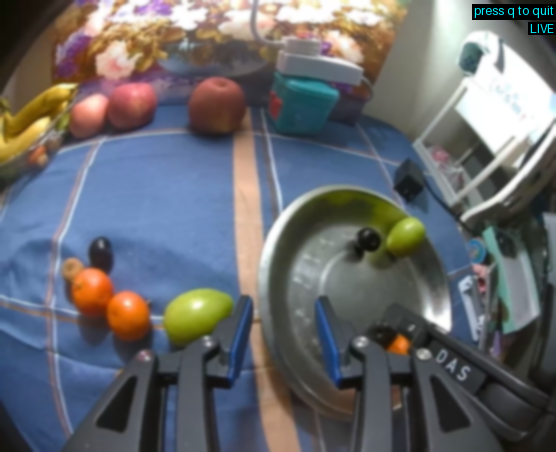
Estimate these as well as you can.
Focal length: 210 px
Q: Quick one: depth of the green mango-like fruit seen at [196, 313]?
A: approximately 5.0 inches
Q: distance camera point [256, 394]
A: approximately 5.4 inches
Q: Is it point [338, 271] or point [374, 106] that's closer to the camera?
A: point [338, 271]
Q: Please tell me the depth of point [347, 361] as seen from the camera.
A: approximately 2.8 inches
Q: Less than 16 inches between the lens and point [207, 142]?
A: yes
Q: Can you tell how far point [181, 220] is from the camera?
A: approximately 7.1 inches
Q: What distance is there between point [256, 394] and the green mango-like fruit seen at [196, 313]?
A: approximately 3.3 inches
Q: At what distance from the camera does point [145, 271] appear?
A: approximately 6.0 inches
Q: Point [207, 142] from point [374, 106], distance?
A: approximately 16.5 inches
